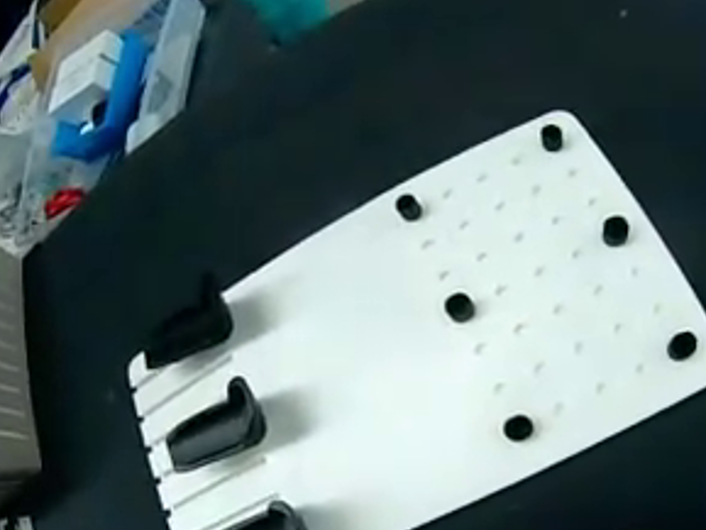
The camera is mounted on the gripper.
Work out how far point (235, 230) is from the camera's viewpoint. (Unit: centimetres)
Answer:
31.8 centimetres, roughly.
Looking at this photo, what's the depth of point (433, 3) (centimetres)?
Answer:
It's about 33.3 centimetres away.
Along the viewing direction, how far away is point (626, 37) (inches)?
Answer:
It's roughly 10.5 inches from the lens.
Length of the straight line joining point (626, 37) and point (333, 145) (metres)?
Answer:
Just about 0.191 metres.
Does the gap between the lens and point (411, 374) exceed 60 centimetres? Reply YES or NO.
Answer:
NO
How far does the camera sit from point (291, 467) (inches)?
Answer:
The depth is 9.4 inches.
